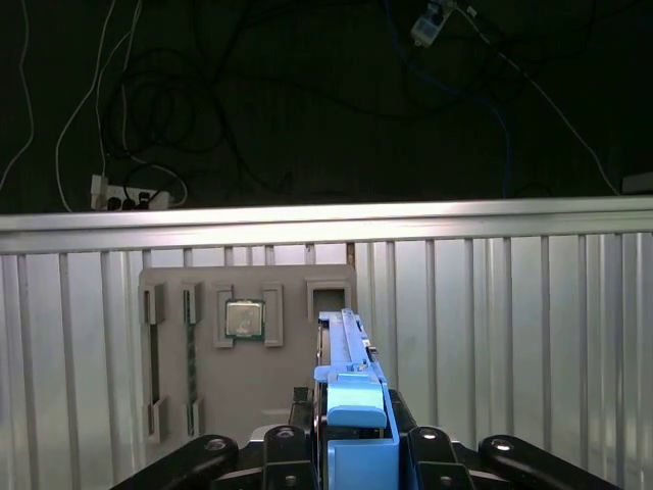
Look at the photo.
Query: How far away does the grey tray at [285, 388] sit from the point where this was shot?
A. 15.5 in
B. 10.2 in
Result: A
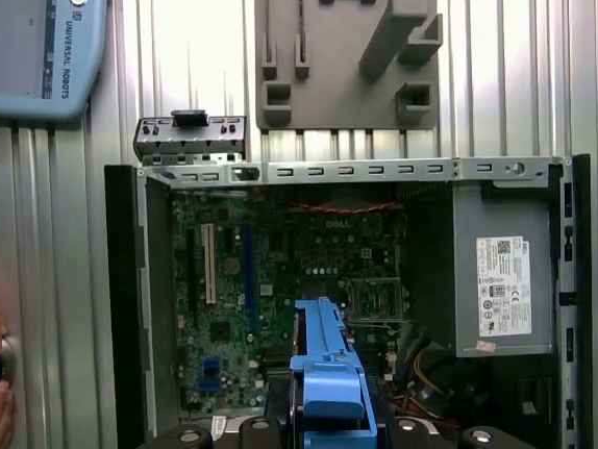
Query: How far away does the blue rail at [328, 368] sit from the point where this was shot?
A. 5.2 in
B. 8.2 in
C. 3.2 in
D. 2.0 in
Result: A
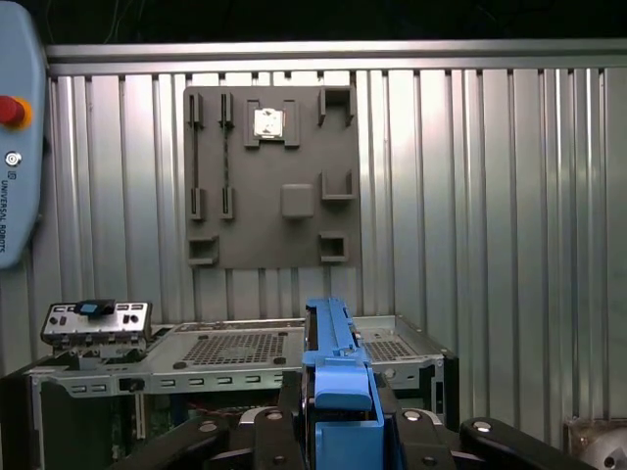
Query: How far away does the grey fixture plate at [268, 176] sit from the point where this was shot?
A. 18.3 in
B. 8.4 in
C. 39.7 in
D. 86.3 in
Result: A
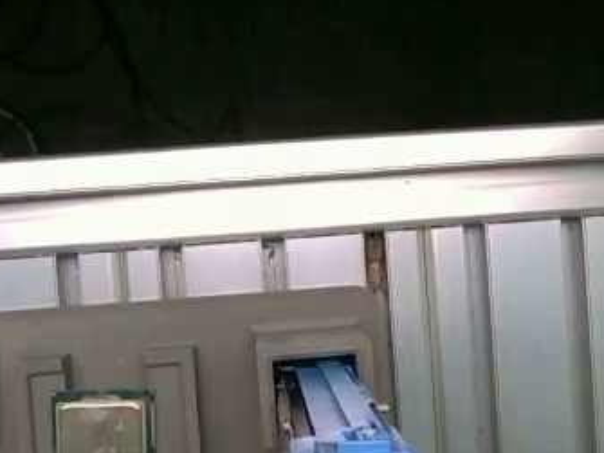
Query: How far away does the grey holder plate at [217, 332] sit from the point where this was shot?
A. 17.7 in
B. 10.6 in
C. 3.8 in
D. 6.4 in
Result: B
